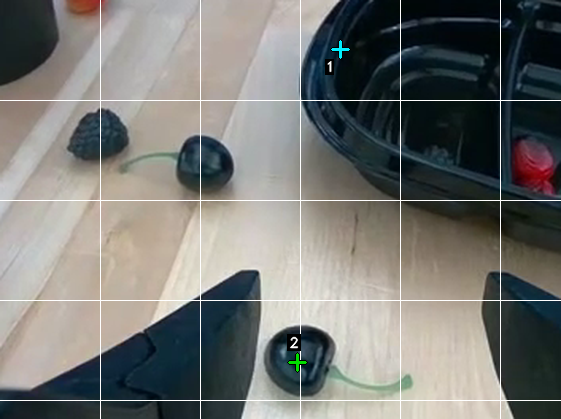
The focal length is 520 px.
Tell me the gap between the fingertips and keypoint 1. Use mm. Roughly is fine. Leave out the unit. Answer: 161
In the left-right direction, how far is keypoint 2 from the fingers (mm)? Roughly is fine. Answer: left: 21
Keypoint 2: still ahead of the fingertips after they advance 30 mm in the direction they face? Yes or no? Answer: Yes
